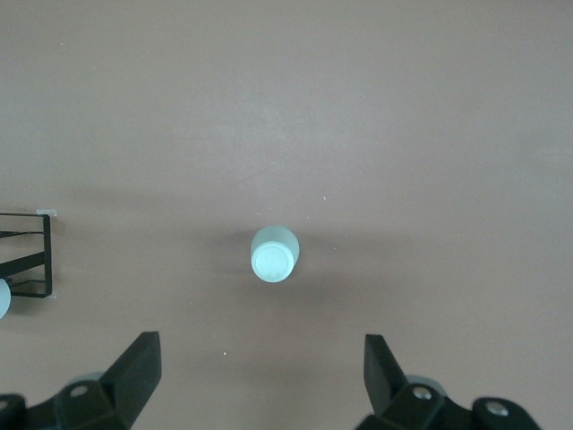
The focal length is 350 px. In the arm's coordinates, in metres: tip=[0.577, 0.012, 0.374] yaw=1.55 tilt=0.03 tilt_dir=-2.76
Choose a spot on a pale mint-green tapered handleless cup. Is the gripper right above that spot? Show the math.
Pale mint-green tapered handleless cup: at (275, 248)
Spot straight below the gripper: (281, 241)
Gap right in the picture ≈ -0.009 m
Gap up in the picture ≈ -0.007 m
Picture right, in the arm's axes = (cos(yaw), sin(yaw)) = (cos(1.55), sin(1.55)) = (0.021, 1.000)
Picture up, in the arm's axes = (-sin(yaw), cos(yaw)) = (-1.000, 0.021)
Move = gap right × picture right + gap up × picture up = -0.009 × (0.021, 1.000) + (-0.007) × (-1.000, 0.021) = (0.007, -0.009) m
New position = tip + move = (0.577, 0.012) + (0.007, -0.009) = (0.584, 0.003) m
Distance to move = √(0.007² + (-0.009)²) = 0.011 m
Lined up (within 0.02 m)? 0.011 < 0.02, so yes
